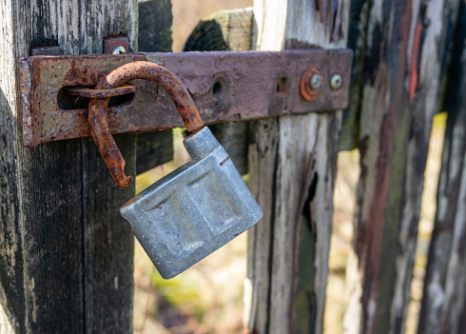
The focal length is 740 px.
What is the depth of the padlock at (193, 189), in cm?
35.5
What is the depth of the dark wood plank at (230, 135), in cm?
46.4
